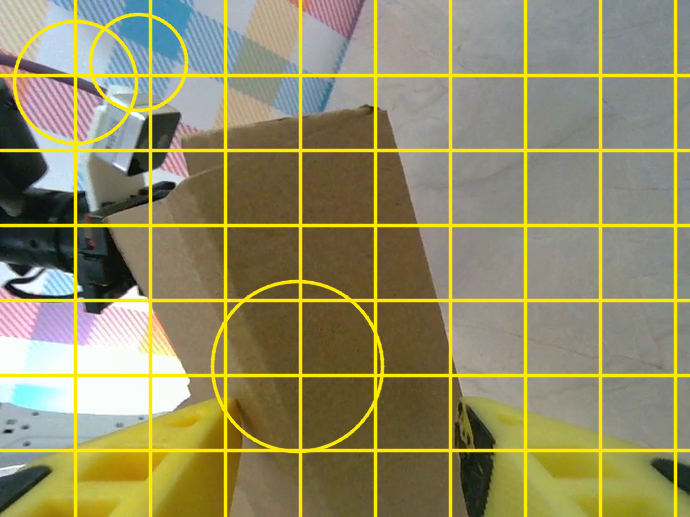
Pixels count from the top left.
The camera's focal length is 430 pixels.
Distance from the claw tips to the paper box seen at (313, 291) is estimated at 32 mm.
